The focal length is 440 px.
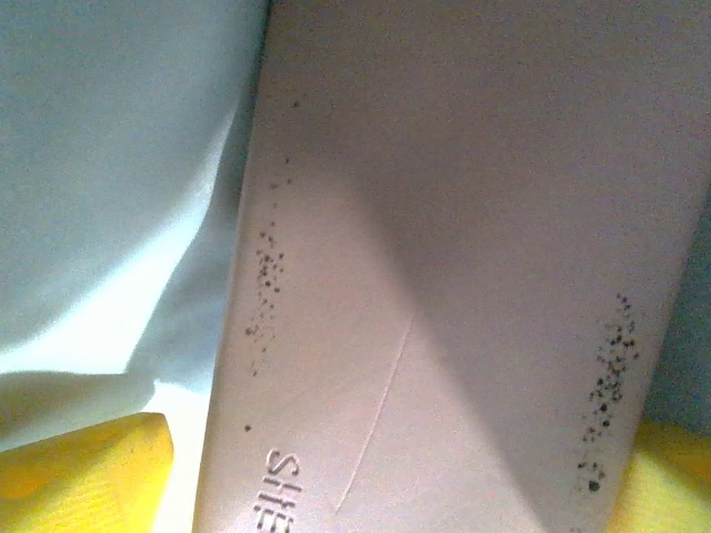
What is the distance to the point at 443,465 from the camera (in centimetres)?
7.4

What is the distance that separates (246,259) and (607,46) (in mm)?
64

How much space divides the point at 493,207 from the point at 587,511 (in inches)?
2.03

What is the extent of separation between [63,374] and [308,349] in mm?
51

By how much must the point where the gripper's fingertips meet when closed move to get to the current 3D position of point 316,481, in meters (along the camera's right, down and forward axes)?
(-0.009, 0.004, -0.014)

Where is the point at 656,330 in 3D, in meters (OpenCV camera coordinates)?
(0.045, 0.009, 0.064)

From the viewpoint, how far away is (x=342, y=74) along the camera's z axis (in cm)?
6.9

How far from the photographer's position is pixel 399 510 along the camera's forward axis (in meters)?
0.08

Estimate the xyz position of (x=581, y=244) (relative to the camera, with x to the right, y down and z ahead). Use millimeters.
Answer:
(34, -4, 65)

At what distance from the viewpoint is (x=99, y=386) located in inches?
3.74

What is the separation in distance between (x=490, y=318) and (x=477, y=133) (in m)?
0.03

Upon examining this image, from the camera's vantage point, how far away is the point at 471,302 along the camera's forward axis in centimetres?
6.9

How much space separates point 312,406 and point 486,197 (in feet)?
0.15

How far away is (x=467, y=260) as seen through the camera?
6.8 centimetres

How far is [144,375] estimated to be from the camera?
103 mm

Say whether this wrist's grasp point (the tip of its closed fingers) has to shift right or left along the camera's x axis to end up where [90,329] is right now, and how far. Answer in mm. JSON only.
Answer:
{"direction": "left", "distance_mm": 55}

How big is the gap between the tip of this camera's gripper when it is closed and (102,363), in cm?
5.8

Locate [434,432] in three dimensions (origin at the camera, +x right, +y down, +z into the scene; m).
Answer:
(0.013, 0.027, 0.073)

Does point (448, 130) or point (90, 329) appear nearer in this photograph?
point (448, 130)

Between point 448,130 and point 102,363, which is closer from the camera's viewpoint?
point 448,130

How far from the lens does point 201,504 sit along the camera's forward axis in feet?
0.28

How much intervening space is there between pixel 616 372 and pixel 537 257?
0.02 m

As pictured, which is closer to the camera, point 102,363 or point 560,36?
point 560,36

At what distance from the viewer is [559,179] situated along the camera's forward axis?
0.06m
